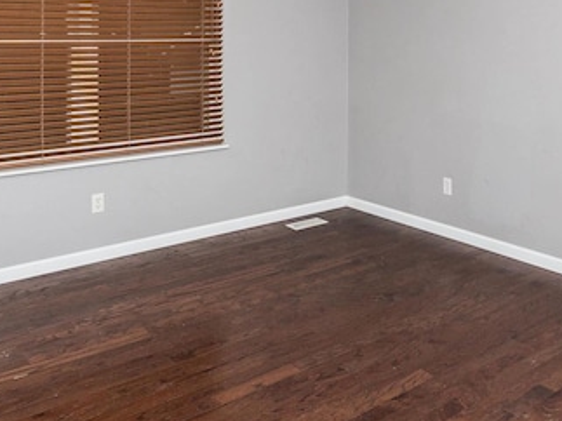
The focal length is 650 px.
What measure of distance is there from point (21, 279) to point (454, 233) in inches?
107

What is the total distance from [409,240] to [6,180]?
2529 mm

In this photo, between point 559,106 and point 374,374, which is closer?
point 374,374

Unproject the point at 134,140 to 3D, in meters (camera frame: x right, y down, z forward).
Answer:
(-0.91, -0.45, 4.11)

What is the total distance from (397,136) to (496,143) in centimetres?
85

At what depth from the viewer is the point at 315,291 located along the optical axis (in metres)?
3.59

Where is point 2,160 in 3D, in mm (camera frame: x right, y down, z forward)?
(-1530, -282, 3657)

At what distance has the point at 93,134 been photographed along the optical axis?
3.94 metres

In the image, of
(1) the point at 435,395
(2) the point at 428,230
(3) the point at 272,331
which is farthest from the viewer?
(2) the point at 428,230

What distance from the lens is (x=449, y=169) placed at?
4383 mm

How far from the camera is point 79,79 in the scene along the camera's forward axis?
3.82 meters

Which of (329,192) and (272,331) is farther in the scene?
(329,192)

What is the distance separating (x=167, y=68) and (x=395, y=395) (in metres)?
2.55

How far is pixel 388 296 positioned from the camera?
11.5 ft

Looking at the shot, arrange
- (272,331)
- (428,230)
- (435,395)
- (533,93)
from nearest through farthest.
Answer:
(435,395) < (272,331) < (533,93) < (428,230)

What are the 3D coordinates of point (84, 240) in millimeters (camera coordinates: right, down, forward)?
(-1179, 173, 4024)

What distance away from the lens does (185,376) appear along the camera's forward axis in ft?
8.99

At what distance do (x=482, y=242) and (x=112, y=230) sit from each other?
7.74 feet

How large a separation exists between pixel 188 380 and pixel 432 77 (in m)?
2.69

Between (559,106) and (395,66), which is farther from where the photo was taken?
(395,66)

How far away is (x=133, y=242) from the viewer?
4.20 metres

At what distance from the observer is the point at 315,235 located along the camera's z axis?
4533mm

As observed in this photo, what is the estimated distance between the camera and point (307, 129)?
489 cm
